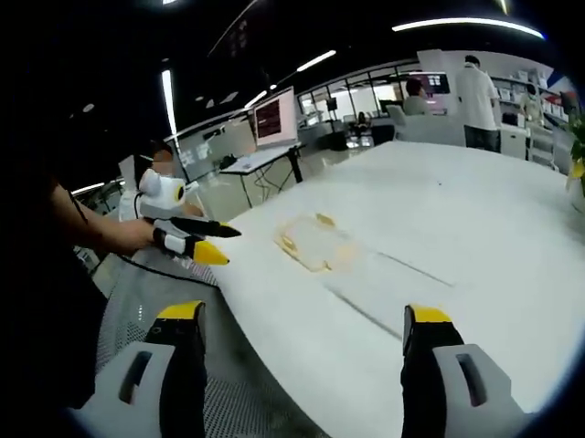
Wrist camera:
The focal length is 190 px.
| distance camera to the spot at pixel [224, 249] | 48.3cm |
| closest between the spot at pixel [305, 63] and the spot at pixel [449, 250] | the spot at pixel [449, 250] |
| true distance the spot at pixel [346, 305] to the spot at pixel [182, 145] | 607.1cm |
